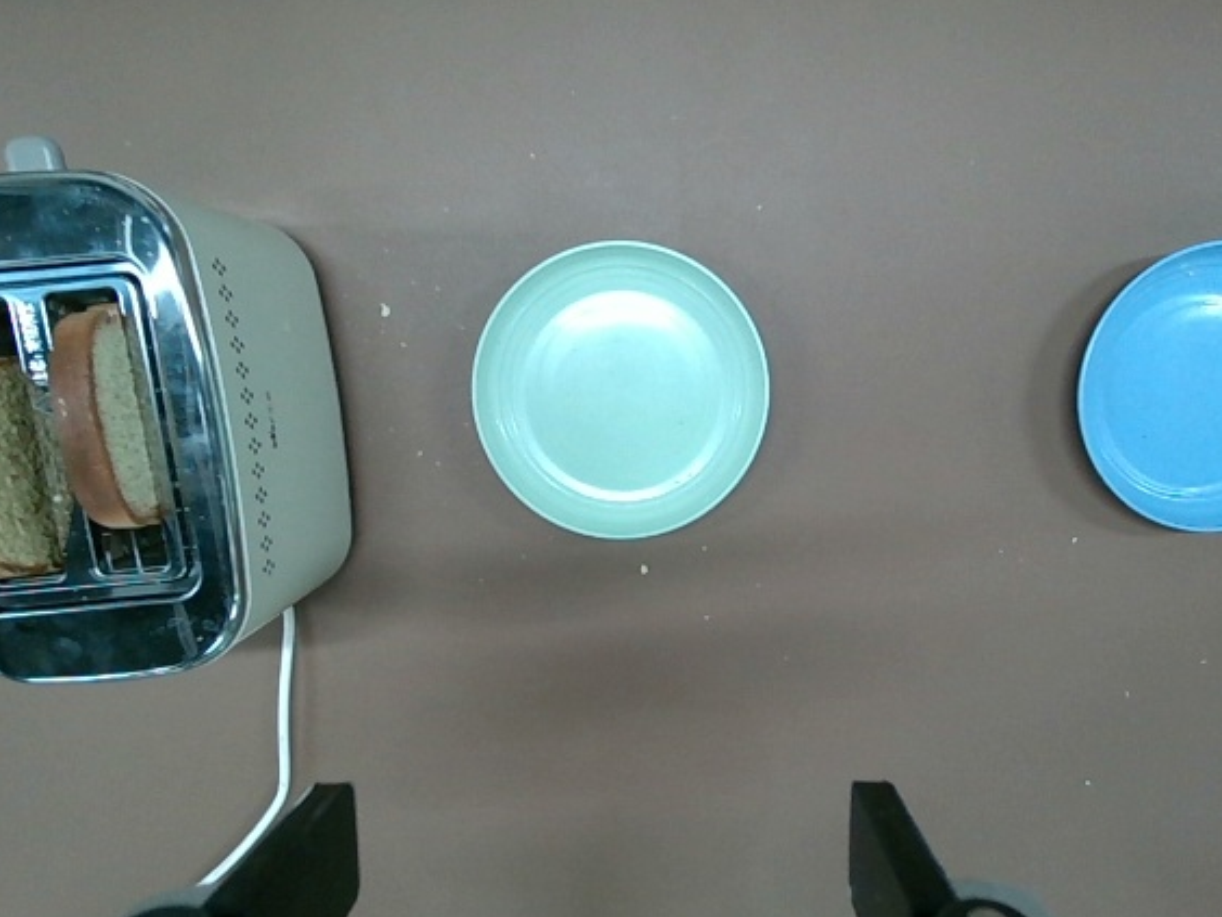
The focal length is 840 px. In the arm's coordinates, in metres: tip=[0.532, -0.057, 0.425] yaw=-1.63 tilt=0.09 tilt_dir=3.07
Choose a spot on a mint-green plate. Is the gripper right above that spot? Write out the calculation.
Mint-green plate: at (620, 365)
Spot straight below the gripper: (645, 461)
Gap right in the picture ≈ -0.015 m
Gap up in the picture ≈ 0.066 m
Picture right, in the arm's axes = (cos(yaw), sin(yaw)) = (cos(-1.63), sin(-1.63)) = (-0.059, -0.998)
Picture up, in the arm's axes = (-sin(yaw), cos(yaw)) = (0.998, -0.059)
Move = gap right × picture right + gap up × picture up = -0.015 × (-0.059, -0.998) + 0.066 × (0.998, -0.059) = (0.067, 0.011) m
New position = tip + move = (0.532, -0.057) + (0.067, 0.011) = (0.599, -0.046) m
Length of the move = √(0.067² + 0.011²) = 0.068 m
Lined up (within 0.02 m)? 0.068 ≥ 0.02, so no
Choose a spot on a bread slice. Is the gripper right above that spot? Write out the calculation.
Bread slice: at (100, 425)
Spot straight below the gripper: (645, 461)
Gap right in the picture ≈ -0.237 m
Gap up in the picture ≈ 0.054 m
Picture right, in the arm's axes = (cos(yaw), sin(yaw)) = (cos(-1.63), sin(-1.63)) = (-0.059, -0.998)
Picture up, in the arm's axes = (-sin(yaw), cos(yaw)) = (0.998, -0.059)
Move = gap right × picture right + gap up × picture up = -0.237 × (-0.059, -0.998) + 0.054 × (0.998, -0.059) = (0.068, 0.233) m
New position = tip + move = (0.532, -0.057) + (0.068, 0.233) = (0.600, 0.176) m
Length of the move = √(0.068² + 0.233²) = 0.243 m
Lined up (within 0.02 m)? 0.243 ≥ 0.02, so no
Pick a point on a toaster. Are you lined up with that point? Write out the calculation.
Toaster: at (215, 291)
Spot straight below the gripper: (645, 461)
Gap right in the picture ≈ -0.212 m
Gap up in the picture ≈ 0.115 m
Picture right, in the arm's axes = (cos(yaw), sin(yaw)) = (cos(-1.63), sin(-1.63)) = (-0.059, -0.998)
Picture up, in the arm's axes = (-sin(yaw), cos(yaw)) = (0.998, -0.059)
Move = gap right × picture right + gap up × picture up = -0.212 × (-0.059, -0.998) + 0.115 × (0.998, -0.059) = (0.127, 0.205) m
New position = tip + move = (0.532, -0.057) + (0.127, 0.205) = (0.659, 0.148) m
Length of the move = √(0.127² + 0.205²) = 0.241 m
Lined up (within 0.02 m)? 0.241 ≥ 0.02, so no
